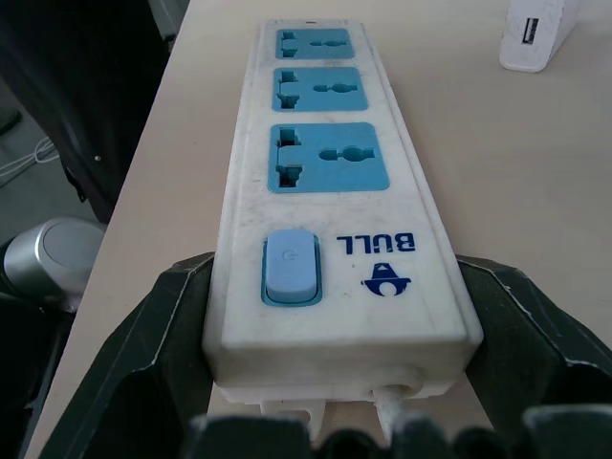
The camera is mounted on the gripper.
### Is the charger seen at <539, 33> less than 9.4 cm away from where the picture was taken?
nope

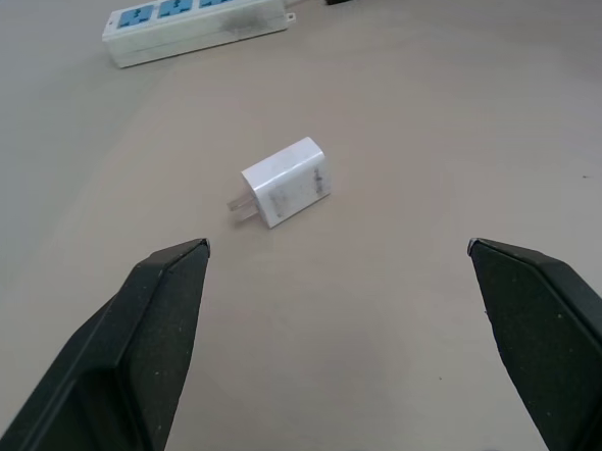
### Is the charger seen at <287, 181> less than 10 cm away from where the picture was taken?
nope

